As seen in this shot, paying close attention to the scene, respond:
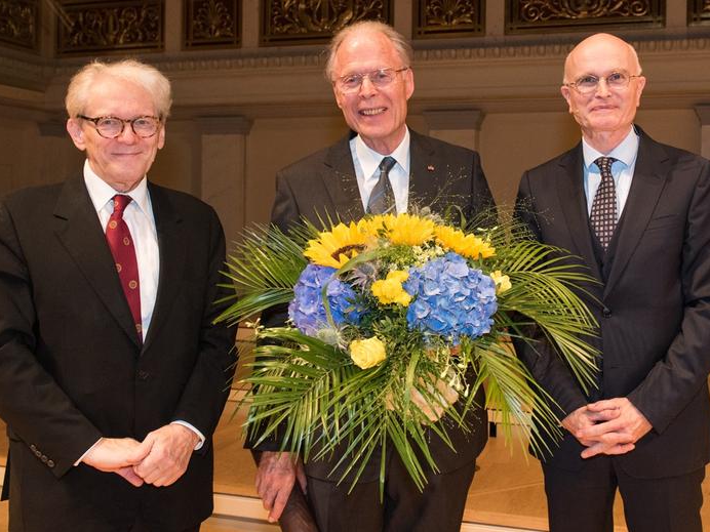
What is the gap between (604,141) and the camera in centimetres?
215

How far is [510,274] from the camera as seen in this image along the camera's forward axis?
1.73m

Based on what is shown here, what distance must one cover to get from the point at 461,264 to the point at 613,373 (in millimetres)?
731

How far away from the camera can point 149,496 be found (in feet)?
6.42

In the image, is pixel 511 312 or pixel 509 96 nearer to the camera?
pixel 511 312

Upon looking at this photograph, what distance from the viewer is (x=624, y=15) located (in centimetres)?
776

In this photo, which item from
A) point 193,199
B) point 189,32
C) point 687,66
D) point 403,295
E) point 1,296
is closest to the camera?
point 403,295

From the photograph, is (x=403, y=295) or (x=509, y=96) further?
(x=509, y=96)

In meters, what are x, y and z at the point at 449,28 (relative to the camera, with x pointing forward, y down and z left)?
(8.18, -2.38, -0.95)

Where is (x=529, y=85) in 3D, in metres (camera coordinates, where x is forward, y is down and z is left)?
(7.82, -1.73, -1.67)

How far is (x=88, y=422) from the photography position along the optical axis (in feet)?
6.10

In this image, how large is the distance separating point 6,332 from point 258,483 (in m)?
0.71

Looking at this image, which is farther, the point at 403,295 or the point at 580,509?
the point at 580,509

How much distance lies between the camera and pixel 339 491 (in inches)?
74.3

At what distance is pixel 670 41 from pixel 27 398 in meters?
7.13

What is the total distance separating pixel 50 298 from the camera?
6.16ft

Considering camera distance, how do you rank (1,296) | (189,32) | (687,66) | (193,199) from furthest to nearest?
(189,32), (687,66), (193,199), (1,296)

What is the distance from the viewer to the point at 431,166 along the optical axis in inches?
84.3

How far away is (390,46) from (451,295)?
88 centimetres

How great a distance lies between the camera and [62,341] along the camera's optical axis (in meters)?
1.89

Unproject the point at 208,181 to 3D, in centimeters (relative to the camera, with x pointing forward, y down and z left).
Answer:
(993, -102, 178)

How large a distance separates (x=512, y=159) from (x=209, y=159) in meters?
3.60

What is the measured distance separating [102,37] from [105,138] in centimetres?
822
